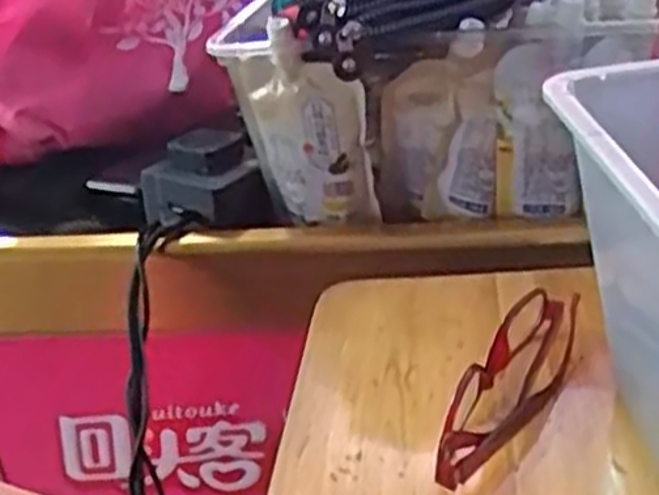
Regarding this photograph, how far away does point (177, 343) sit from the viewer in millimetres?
676

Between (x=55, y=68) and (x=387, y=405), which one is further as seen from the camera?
(x=55, y=68)

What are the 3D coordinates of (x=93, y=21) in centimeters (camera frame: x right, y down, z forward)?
(-19.0, -18.3, 76.5)

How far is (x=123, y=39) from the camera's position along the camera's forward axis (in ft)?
2.581

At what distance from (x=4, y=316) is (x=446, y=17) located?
1.239 ft

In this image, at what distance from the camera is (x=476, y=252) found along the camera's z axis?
1.851 ft

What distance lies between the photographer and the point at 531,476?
1.276ft

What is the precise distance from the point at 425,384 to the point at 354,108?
19.9 centimetres

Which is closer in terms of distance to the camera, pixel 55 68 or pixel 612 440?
pixel 612 440

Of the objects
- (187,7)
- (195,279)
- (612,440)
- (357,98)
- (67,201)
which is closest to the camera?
(612,440)

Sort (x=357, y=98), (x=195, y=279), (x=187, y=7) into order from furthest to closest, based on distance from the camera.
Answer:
(x=187, y=7), (x=195, y=279), (x=357, y=98)

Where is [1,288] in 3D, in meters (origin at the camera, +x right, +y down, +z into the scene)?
(-0.228, 0.028, 0.678)

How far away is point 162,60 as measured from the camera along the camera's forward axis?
0.796m

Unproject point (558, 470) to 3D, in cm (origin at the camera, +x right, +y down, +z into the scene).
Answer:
(9.5, 9.2, 38.7)

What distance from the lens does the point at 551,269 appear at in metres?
0.517

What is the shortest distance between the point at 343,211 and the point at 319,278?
4.6 centimetres

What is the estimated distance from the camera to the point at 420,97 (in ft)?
1.895

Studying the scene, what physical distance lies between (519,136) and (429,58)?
0.073m

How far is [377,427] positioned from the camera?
1.420 ft

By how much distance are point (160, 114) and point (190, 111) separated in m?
0.024

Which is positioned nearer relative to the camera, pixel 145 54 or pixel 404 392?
pixel 404 392

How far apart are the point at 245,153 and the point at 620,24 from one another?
0.914 ft

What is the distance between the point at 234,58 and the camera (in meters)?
0.591
